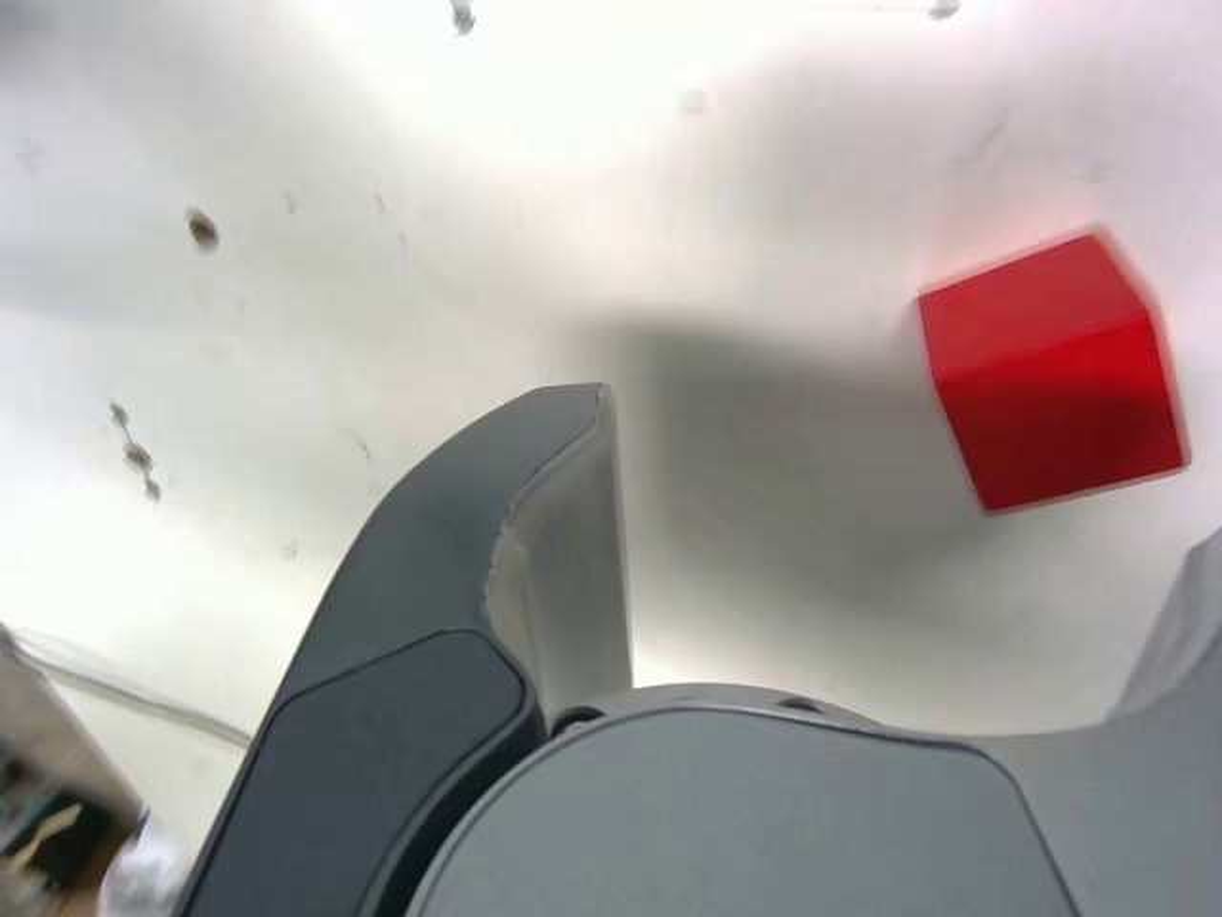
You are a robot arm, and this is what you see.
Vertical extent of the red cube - 4.3 centimetres.
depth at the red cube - 14.3 centimetres.
